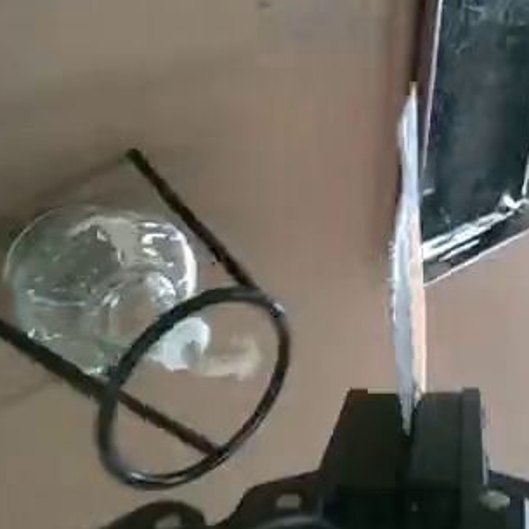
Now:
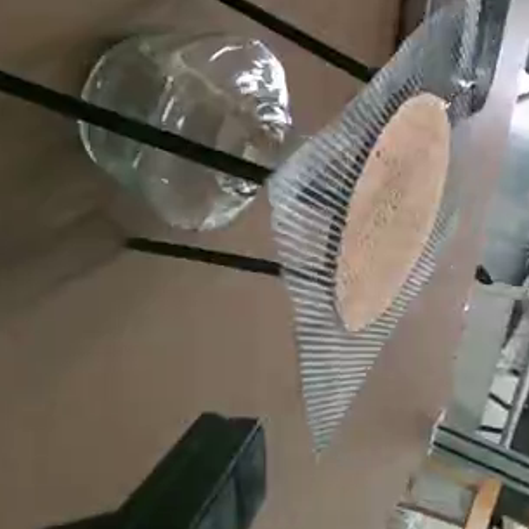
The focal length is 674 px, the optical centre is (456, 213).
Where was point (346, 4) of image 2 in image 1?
[327, 153]
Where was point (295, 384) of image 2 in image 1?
hidden
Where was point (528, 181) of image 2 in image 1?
out of view
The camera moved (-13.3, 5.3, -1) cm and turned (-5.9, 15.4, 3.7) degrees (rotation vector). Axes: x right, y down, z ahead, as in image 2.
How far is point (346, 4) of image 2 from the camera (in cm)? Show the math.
Same point in image 1: (327, 153)
Lens distortion: small
Without the rotation = (327, 153) rotated by (5.9, -15.4, -3.7) degrees = (114, 88)
Disparity in x = 114 - 346 = -232 px
Pixels from centre = 114 - 456 = -342 px
Depth = (focal length · move right - pixels from centre · move ahead) / disparity = (674 · (-13.3) - (-342) · (-1)) / (-232) = (-8964.2 - 342) / (-232) = -9306.2 / (-232) = 40.1 cm
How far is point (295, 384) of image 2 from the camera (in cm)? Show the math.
Same point in image 1: hidden, so can't triangulate
Depth by eye ≈ 51.4 cm
